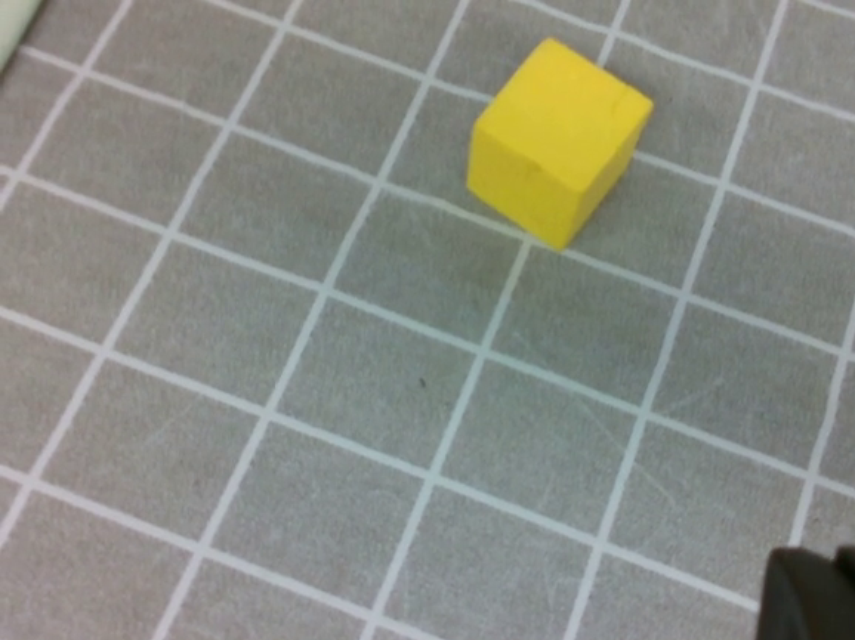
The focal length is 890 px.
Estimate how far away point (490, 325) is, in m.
0.26
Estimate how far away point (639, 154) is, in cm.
28.0
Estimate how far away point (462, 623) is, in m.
0.23
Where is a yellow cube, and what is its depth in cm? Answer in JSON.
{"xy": [559, 141], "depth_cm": 23.8}
